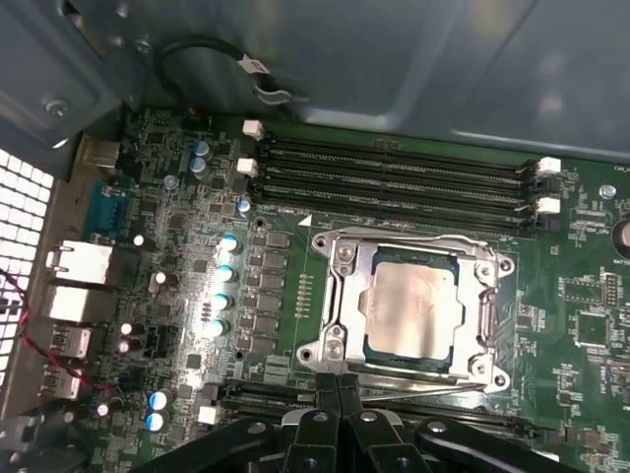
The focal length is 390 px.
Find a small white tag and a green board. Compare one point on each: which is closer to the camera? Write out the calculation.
Small white tag: at (252, 66), depth: about 17.0 cm
Green board: at (563, 344), depth: about 19.0 cm
Comparison: 17.0 < 19.0
Closer: small white tag
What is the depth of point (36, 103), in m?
0.13
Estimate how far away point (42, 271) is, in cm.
16.3
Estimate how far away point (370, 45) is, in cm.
14.9
